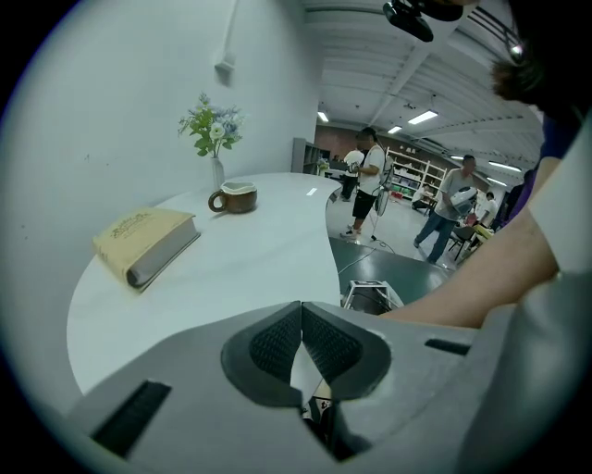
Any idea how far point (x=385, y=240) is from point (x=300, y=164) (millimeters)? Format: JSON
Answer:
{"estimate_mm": 1698}
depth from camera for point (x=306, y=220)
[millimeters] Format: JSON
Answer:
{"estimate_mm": 340}
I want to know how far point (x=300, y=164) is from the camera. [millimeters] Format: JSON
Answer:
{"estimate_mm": 1321}
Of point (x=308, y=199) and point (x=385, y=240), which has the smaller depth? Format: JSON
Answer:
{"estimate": "point (x=308, y=199)"}
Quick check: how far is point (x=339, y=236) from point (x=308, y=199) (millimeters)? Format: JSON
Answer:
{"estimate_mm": 1651}
